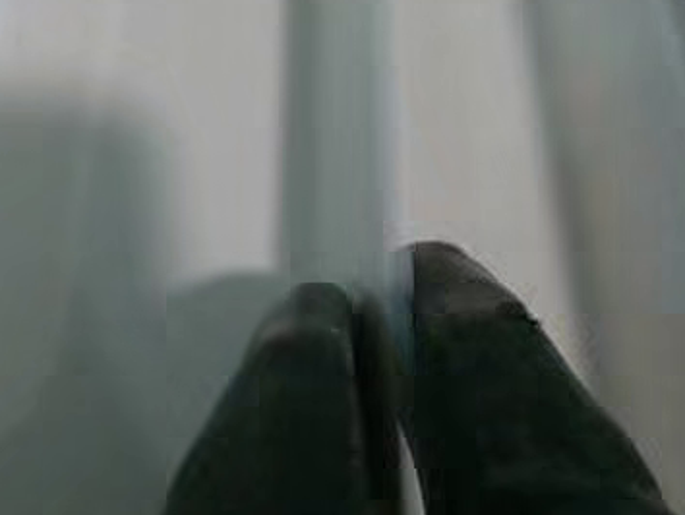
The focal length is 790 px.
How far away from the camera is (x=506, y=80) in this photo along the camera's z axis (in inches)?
5.65

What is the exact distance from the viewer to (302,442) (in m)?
0.07

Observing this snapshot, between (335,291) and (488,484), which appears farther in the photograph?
(335,291)

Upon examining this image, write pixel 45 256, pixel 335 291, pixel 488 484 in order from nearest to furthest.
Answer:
1. pixel 488 484
2. pixel 335 291
3. pixel 45 256

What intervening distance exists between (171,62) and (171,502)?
0.327ft

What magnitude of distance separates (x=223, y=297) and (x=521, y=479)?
0.224 ft

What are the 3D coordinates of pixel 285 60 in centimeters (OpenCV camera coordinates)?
(-1.1, -3.7, 14.8)

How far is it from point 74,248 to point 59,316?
0.01 metres

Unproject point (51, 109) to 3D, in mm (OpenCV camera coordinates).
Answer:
(-53, -27, 139)

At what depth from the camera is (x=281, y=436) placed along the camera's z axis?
6.6 centimetres

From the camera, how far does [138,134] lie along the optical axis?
0.14m

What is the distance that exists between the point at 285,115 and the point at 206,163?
17 mm

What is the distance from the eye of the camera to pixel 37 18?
148mm

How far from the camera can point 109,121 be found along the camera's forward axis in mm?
139

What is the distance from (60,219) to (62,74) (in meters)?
0.03

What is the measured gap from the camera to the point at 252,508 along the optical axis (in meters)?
0.06

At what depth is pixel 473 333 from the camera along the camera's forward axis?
77mm

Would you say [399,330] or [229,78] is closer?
[399,330]

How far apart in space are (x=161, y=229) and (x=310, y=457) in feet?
0.24

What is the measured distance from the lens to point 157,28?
0.15m

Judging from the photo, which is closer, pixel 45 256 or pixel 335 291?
pixel 335 291

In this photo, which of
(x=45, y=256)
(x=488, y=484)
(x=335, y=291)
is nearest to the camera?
(x=488, y=484)

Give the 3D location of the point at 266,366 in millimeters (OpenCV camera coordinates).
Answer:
(-7, 10, 74)
